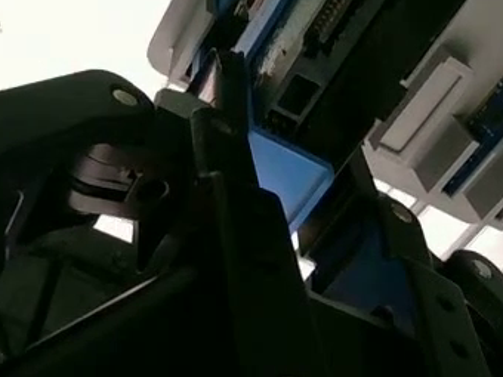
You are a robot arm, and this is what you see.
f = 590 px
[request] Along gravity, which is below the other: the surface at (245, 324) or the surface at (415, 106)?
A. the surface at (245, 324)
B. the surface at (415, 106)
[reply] B
